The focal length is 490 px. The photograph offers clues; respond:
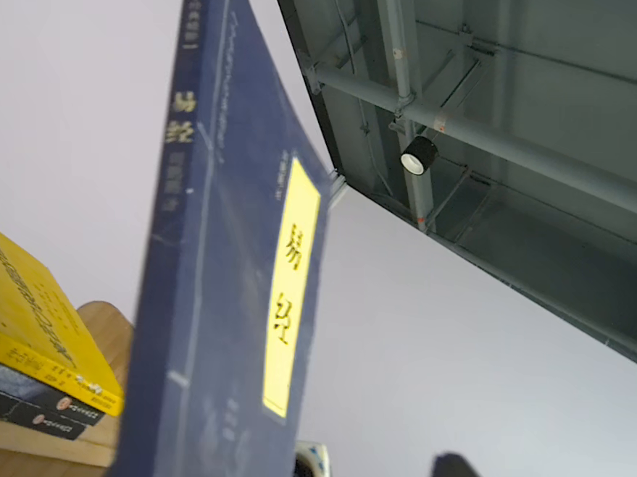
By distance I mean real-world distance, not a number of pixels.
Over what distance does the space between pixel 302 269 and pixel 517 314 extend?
2.635ft

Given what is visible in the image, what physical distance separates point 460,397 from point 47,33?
0.76 meters

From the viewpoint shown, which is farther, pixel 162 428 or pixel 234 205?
pixel 234 205

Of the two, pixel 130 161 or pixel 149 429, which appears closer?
pixel 149 429

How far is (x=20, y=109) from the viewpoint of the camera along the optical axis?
0.51 meters

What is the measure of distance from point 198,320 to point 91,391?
0.776ft

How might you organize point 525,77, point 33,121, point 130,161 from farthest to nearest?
point 525,77, point 130,161, point 33,121

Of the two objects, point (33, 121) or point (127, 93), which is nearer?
point (33, 121)

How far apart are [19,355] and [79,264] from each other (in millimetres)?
475

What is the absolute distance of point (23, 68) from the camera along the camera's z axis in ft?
1.61

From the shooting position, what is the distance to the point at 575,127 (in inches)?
120.58

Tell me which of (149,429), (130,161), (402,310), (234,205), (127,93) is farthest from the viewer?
(402,310)

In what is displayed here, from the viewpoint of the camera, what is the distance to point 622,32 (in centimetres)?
245.0

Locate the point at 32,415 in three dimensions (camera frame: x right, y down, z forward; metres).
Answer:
(-0.159, 0.091, 0.262)

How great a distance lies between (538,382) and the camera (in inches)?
31.92

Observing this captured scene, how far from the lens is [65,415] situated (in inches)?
11.02

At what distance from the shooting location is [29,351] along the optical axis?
0.756 feet

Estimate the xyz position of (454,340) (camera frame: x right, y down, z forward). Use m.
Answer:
(0.226, 0.159, 0.864)

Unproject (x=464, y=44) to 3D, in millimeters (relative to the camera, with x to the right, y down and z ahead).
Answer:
(903, -1152, 3114)

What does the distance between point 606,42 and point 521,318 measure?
7.410ft

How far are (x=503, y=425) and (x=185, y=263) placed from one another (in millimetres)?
820

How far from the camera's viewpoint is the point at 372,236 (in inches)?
38.64

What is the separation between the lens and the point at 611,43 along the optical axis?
2.52 metres
